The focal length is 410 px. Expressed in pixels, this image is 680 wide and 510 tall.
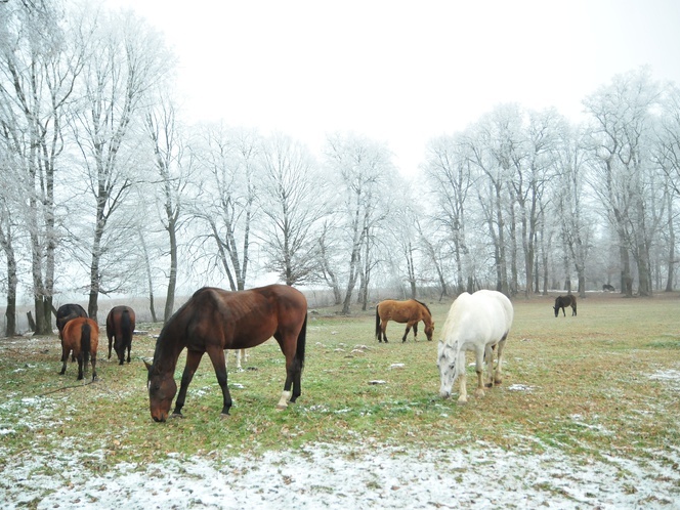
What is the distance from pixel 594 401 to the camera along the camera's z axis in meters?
6.13

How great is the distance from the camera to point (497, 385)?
7.33m

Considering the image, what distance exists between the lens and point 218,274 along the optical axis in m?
27.4

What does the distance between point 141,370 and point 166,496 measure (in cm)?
692

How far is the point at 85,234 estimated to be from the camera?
16.7m

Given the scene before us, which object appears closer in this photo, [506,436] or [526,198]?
[506,436]

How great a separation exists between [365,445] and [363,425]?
0.67 meters

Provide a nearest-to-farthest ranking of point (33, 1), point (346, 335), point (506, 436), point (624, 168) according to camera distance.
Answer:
point (506, 436)
point (33, 1)
point (346, 335)
point (624, 168)

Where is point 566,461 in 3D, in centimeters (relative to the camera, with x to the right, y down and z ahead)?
(224, 204, 401)

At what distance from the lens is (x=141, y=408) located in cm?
620

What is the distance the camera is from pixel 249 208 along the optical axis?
2783 centimetres

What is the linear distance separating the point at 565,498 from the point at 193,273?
25854 mm

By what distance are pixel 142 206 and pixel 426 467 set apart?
1943 centimetres

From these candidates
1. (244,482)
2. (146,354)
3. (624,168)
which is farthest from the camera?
(624,168)

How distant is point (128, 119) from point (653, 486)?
70.0 ft

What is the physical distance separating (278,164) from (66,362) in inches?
865

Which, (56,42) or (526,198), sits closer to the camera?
(56,42)

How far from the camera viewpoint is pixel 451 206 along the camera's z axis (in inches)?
1536

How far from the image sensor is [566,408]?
5824 mm

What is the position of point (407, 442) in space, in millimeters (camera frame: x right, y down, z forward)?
(755, 2115, 4569)

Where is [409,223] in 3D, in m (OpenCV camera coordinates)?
(5.75, -2.60, 33.74)

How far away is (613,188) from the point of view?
117 ft

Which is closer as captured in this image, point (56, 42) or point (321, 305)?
point (56, 42)
